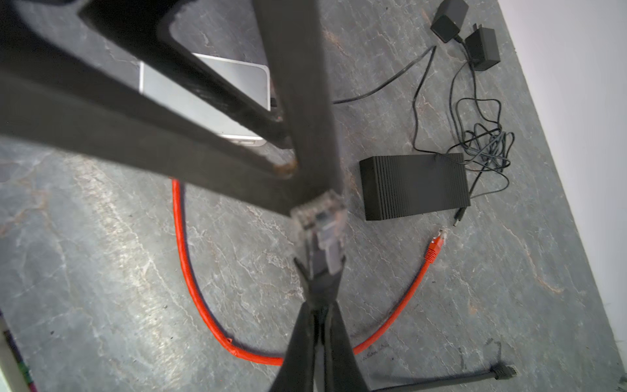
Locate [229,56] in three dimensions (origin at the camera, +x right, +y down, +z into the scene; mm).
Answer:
(-90, -126, 224)

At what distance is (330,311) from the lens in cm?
8.1

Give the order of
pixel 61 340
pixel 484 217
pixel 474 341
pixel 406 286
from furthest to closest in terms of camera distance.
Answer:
pixel 484 217, pixel 474 341, pixel 406 286, pixel 61 340

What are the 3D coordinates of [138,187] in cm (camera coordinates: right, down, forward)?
(-15.2, -0.1, 18.8)

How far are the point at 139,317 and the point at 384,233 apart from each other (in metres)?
0.248

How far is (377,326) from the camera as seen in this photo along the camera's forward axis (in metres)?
0.251

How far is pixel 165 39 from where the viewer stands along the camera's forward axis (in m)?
0.077

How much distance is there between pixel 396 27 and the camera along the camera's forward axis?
306 millimetres

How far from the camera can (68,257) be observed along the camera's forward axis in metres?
0.169

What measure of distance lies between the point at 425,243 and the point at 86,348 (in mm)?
341

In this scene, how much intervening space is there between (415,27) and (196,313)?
0.424m

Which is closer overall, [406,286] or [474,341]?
[406,286]

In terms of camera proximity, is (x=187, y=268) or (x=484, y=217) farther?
(x=484, y=217)

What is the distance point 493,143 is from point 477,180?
79 mm

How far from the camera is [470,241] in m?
0.313

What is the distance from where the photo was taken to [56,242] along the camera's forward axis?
167 mm

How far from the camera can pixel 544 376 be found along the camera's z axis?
339 mm
